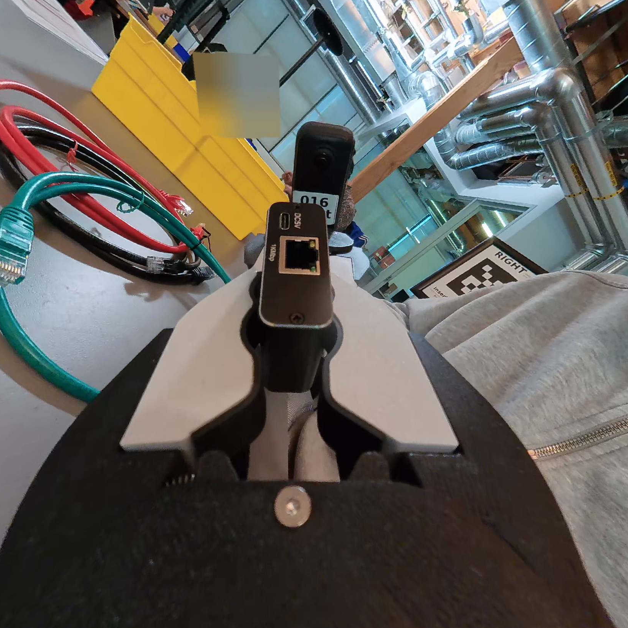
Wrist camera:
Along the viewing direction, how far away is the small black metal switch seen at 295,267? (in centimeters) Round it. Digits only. 10
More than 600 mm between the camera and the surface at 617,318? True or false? False
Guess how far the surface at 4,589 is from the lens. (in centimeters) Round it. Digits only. 4
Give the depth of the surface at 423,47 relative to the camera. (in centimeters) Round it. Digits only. 364
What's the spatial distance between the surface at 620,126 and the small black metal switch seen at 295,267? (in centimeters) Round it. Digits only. 319
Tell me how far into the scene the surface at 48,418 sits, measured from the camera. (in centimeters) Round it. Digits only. 11
